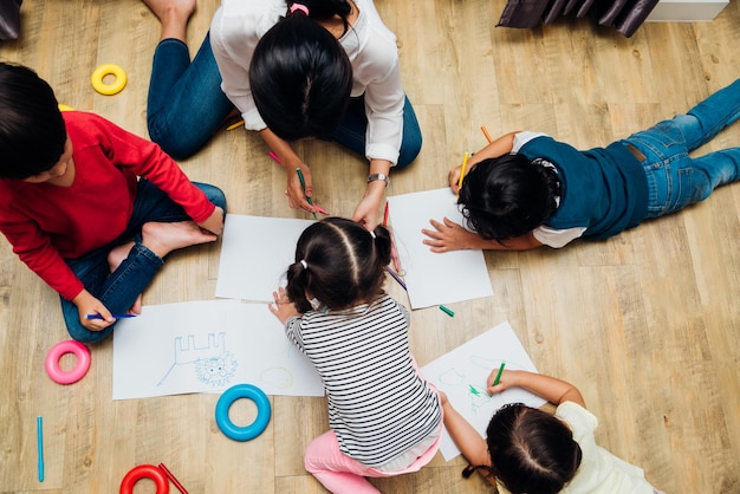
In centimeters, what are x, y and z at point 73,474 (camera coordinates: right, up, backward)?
(-56, -43, -111)

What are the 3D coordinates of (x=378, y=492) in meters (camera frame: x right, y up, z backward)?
(0.02, -0.46, -1.11)

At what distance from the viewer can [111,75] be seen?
1.31 meters

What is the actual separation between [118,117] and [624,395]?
1.22 meters

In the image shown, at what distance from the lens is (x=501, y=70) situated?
137 cm

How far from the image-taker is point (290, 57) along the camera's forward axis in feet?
2.54

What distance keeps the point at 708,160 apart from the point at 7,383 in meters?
1.52

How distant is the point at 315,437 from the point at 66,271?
555mm

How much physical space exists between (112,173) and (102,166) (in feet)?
0.10

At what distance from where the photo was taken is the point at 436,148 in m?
1.31

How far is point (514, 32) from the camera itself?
4.58ft

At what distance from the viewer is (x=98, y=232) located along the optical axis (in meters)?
1.09

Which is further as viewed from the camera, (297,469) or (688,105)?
(688,105)

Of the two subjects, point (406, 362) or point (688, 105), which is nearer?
point (406, 362)

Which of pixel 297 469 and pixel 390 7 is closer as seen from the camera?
pixel 297 469

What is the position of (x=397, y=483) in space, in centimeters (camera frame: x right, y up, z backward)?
(5, -46, -114)

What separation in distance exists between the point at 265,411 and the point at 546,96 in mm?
931

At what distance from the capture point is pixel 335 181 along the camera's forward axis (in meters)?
1.28

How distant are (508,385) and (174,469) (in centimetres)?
67

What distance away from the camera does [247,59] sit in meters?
1.02

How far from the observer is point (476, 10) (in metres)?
1.40
